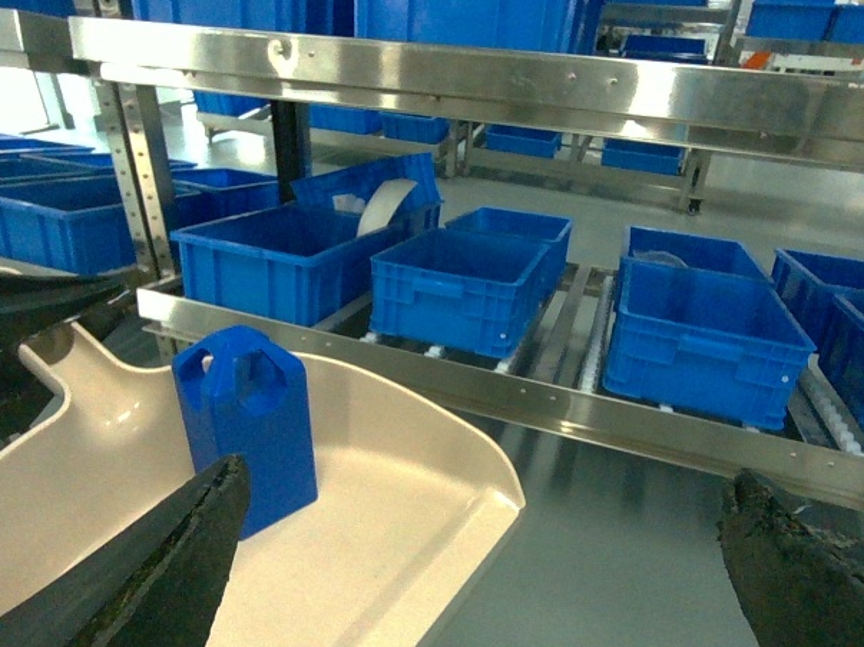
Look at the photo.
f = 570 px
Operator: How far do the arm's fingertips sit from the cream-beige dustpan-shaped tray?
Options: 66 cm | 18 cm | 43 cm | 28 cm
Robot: 18 cm
